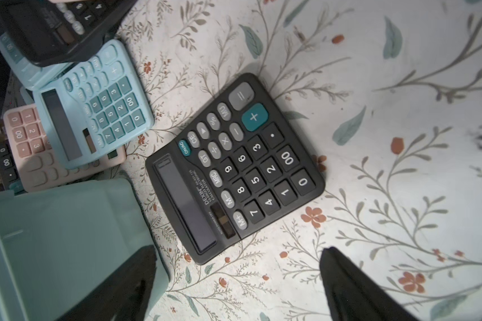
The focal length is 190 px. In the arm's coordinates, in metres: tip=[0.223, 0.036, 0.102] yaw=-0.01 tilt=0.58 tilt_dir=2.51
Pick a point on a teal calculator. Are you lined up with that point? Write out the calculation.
Teal calculator: pixel (93, 107)
Going straight down, the gripper lands at: (284, 199)
Error right in the picture ≈ -0.261 m
Error up in the picture ≈ 0.078 m
Picture right, in the arm's axes = (cos(yaw), sin(yaw)) = (cos(-0.01), sin(-0.01)) = (1.000, -0.010)
Picture up, in the arm's axes = (-sin(yaw), cos(yaw)) = (0.010, 1.000)
Move = error right × picture right + error up × picture up = -0.261 × (1.000, -0.010) + 0.078 × (0.010, 1.000) = (-0.260, 0.081) m
Target = tip + move = (0.223, 0.036) + (-0.260, 0.081) = (-0.037, 0.117) m
Length of the move = √((-0.260)² + 0.081²) = 0.272 m
Lined up (within 0.02 m)? 0.272 ≥ 0.02, so no
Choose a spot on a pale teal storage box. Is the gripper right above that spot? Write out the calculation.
Pale teal storage box: pixel (57, 237)
Going straight down, the gripper lands at: (284, 199)
Error right in the picture ≈ -0.212 m
Error up in the picture ≈ -0.050 m
Picture right, in the arm's axes = (cos(yaw), sin(yaw)) = (cos(-0.01), sin(-0.01)) = (1.000, -0.010)
Picture up, in the arm's axes = (-sin(yaw), cos(yaw)) = (0.010, 1.000)
Move = error right × picture right + error up × picture up = -0.212 × (1.000, -0.010) + (-0.050) × (0.010, 1.000) = (-0.212, -0.048) m
Target = tip + move = (0.223, 0.036) + (-0.212, -0.048) = (0.011, -0.012) m
Length of the move = √((-0.212)² + (-0.048)²) = 0.217 m
Lined up (within 0.02 m)? 0.217 ≥ 0.02, so no
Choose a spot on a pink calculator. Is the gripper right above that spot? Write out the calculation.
Pink calculator: pixel (42, 174)
Going straight down, the gripper lands at: (284, 199)
Error right in the picture ≈ -0.338 m
Error up in the picture ≈ -0.011 m (measured in the arm's xy plane; from this camera angle, the point appears above the landing spot)
Picture right, in the arm's axes = (cos(yaw), sin(yaw)) = (cos(-0.01), sin(-0.01)) = (1.000, -0.010)
Picture up, in the arm's axes = (-sin(yaw), cos(yaw)) = (0.010, 1.000)
Move = error right × picture right + error up × picture up = -0.338 × (1.000, -0.010) + (-0.011) × (0.010, 1.000) = (-0.338, -0.008) m
Target = tip + move = (0.223, 0.036) + (-0.338, -0.008) = (-0.115, 0.028) m
Length of the move = √((-0.338)² + (-0.008)²) = 0.338 m
Lined up (within 0.02 m)? 0.338 ≥ 0.02, so no
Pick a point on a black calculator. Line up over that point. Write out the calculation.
Black calculator: pixel (57, 33)
Going straight down, the gripper lands at: (284, 199)
Error right in the picture ≈ -0.271 m
Error up in the picture ≈ 0.159 m
Picture right, in the arm's axes = (cos(yaw), sin(yaw)) = (cos(-0.01), sin(-0.01)) = (1.000, -0.010)
Picture up, in the arm's axes = (-sin(yaw), cos(yaw)) = (0.010, 1.000)
Move = error right × picture right + error up × picture up = -0.271 × (1.000, -0.010) + 0.159 × (0.010, 1.000) = (-0.269, 0.162) m
Target = tip + move = (0.223, 0.036) + (-0.269, 0.162) = (-0.046, 0.198) m
Length of the move = √((-0.269)² + 0.162²) = 0.314 m
Lined up to begin with (within 0.02 m)? 0.314 ≥ 0.02, so no
